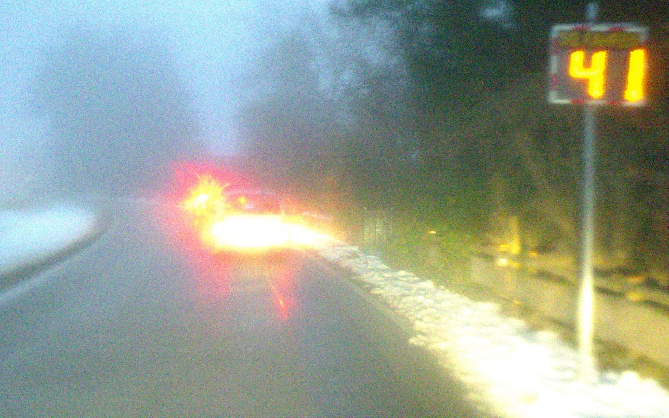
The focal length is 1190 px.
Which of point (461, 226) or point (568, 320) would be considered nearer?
point (568, 320)

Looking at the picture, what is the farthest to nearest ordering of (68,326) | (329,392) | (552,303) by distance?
1. (68,326)
2. (552,303)
3. (329,392)

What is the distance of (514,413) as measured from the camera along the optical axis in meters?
8.10

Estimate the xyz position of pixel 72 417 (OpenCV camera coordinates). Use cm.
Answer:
(-174, 142, 800)

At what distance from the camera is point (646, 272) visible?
377 inches

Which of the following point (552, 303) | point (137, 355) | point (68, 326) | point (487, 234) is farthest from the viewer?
point (487, 234)

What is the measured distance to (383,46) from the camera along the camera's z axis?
21719 mm

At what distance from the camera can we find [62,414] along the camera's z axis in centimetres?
799

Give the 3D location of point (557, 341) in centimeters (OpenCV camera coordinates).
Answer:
(215, 130, 1141)

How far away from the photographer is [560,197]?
1109cm

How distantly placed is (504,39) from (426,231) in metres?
8.17

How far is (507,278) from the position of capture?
1421 centimetres

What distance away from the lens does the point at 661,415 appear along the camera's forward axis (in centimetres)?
786

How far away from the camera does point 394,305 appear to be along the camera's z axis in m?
15.8

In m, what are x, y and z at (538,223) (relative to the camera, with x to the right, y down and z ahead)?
(2.08, 0.19, 12.09)

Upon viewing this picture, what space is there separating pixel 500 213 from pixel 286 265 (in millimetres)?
9402

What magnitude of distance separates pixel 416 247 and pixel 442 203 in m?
2.53

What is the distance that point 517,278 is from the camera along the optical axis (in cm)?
1340

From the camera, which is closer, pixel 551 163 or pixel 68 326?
pixel 551 163

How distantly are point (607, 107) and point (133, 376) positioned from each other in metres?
4.24

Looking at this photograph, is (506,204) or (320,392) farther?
(506,204)

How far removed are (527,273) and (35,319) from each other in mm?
5584

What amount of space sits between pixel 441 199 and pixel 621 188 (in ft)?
27.2
